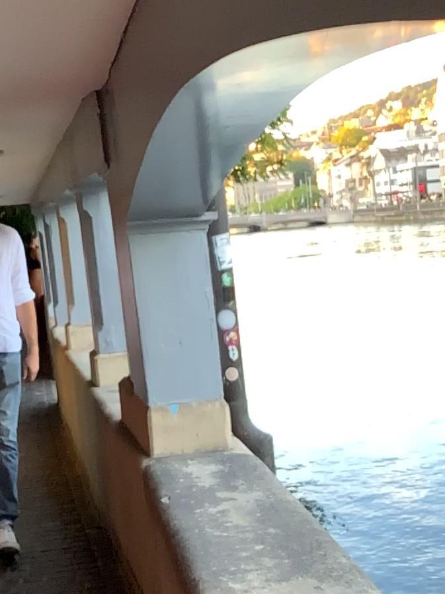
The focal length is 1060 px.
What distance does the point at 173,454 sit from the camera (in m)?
3.79

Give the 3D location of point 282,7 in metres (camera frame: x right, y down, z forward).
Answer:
(0.06, -0.30, 1.11)

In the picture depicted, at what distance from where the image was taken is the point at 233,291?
13.7 feet

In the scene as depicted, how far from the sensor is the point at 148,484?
11.3 ft

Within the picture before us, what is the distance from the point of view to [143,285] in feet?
12.7

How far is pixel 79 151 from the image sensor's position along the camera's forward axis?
4.37 m

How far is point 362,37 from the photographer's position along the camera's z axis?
861mm

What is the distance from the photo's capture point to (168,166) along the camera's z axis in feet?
9.72

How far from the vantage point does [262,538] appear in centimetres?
280

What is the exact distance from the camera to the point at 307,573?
2504mm
